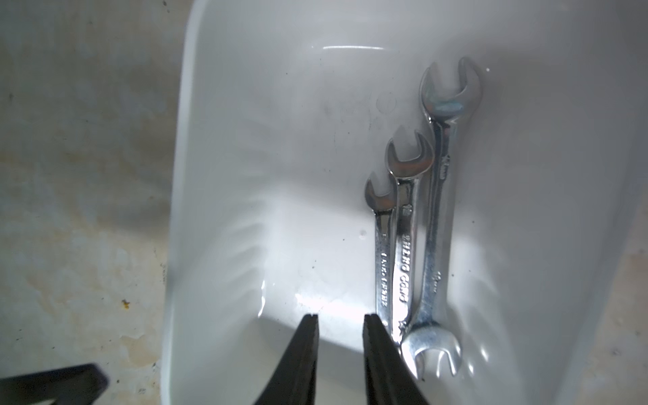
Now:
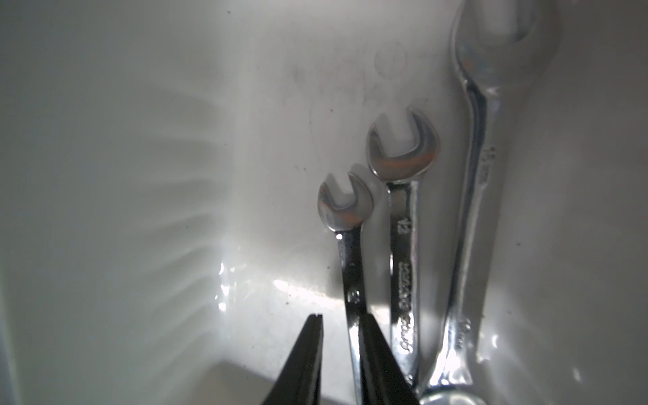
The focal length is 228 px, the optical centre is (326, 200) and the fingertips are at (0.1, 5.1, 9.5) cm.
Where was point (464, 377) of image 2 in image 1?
[440, 317]
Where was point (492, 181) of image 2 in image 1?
[450, 177]
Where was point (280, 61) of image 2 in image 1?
[316, 103]
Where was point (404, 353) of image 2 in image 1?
[401, 302]
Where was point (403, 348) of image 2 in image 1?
[401, 300]
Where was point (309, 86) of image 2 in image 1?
[335, 118]
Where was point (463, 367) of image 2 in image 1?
[439, 309]
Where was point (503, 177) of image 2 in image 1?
[456, 174]
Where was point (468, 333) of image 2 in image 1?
[440, 282]
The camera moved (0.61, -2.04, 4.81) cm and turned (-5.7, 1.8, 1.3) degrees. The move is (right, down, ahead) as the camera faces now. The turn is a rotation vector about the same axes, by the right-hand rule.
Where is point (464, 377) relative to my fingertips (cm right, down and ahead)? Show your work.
Match in image 1: (440, 317)
Lens distortion: small
Corrected for the turn = (440, 317) rotated by (5.7, -1.8, -1.3) degrees = (429, 286)
Shift in y = 286 - 377 = -91 px
Pixels from centre = 286 - 200 = 86 px
Depth = (focal length * move down - pixels from centre * move ahead) / shift = (228 * (-2.04) - 86 * 4.81) / (-91) = (-465.12 - 413.66) / (-91) = -878.78 / (-91) = 9.7 cm
Right of the camera ≈ 5.8 cm
Down from the camera ≈ 7.0 cm
Offset = (right, down, depth) - fingertips = (5.8, 7.0, 9.7) - (0.1, 5.1, 9.5) = (5.7, 1.9, 0.2) cm
Would the fingertips close on that exact spot? no
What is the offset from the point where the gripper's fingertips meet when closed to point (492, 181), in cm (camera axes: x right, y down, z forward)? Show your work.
Match in image 1: (450, 177)
Lens distortion: small
Corrected for the turn = (450, 177) rotated by (5.7, -1.8, -1.3) degrees = (442, 152)
Shift in x = 442 - 492 = -50 px
Pixels from centre = 442 - 326 = 116 px
Depth = (focal length * move right - pixels from centre * move ahead) / shift = (228 * 0.61 - 116 * 4.81) / (-50) = (139.08 - 557.96) / (-50) = -418.88 / (-50) = 8.4 cm
Right of the camera = (x - centre x) * depth / focal length = (492 - 326) * 8.4 / 228 = 6.1 cm
Down from the camera = (y - centre y) * depth / focal length = (181 - 200) * 8.4 / 228 = -0.7 cm
Offset = (right, down, depth) - fingertips = (6.1, -0.7, 8.4) - (0.1, 5.1, 9.5) = (6.0, -5.8, -1.1) cm
Would the fingertips close on that exact spot? no
